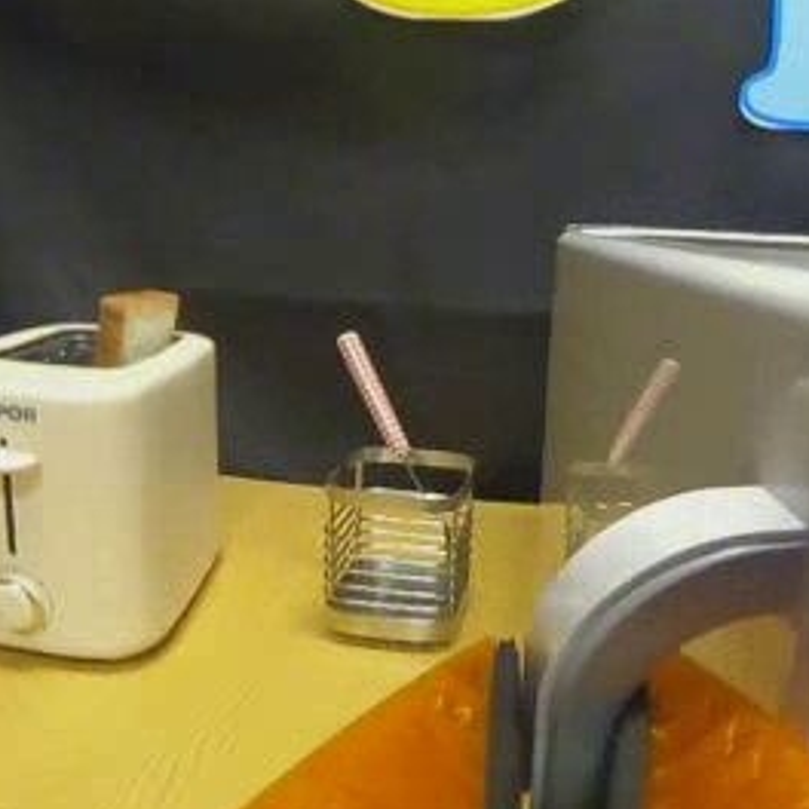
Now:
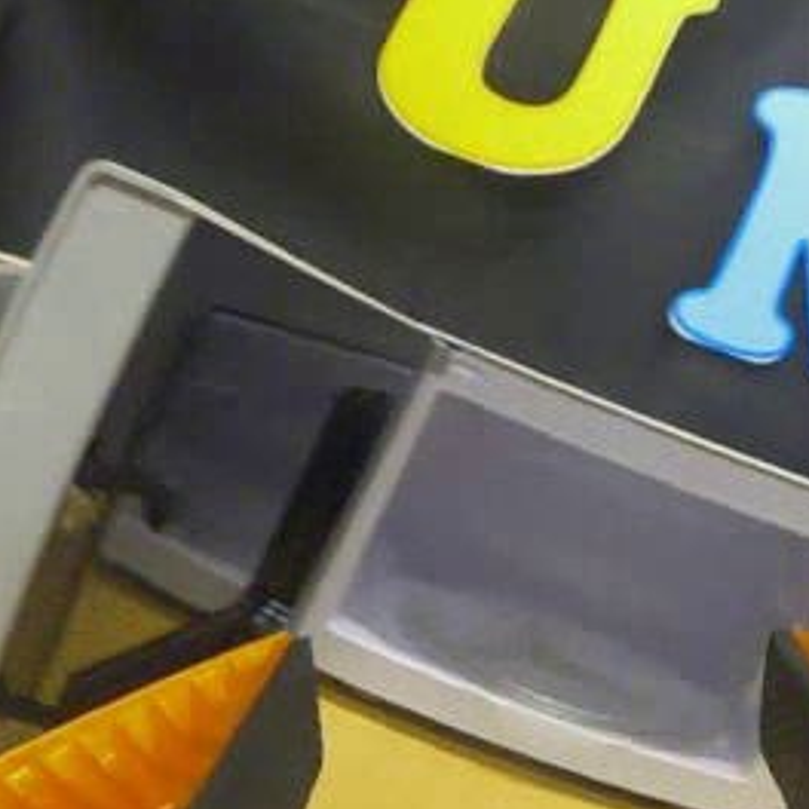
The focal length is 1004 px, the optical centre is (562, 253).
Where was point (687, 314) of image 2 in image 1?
[759, 100]
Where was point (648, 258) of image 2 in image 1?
[693, 57]
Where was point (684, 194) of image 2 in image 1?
out of view
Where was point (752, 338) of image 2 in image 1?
out of view
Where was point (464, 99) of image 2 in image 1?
out of view
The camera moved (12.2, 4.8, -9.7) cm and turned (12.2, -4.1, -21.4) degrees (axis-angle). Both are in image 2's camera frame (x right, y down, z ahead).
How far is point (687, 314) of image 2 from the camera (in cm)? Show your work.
Match in image 1: (759, 100)
Lens distortion: too large to triangulate
Estimated depth ~ 87.2 cm
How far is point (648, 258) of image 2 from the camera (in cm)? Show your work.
Match in image 1: (693, 57)
Lens distortion: too large to triangulate
Estimated depth ~ 89.4 cm
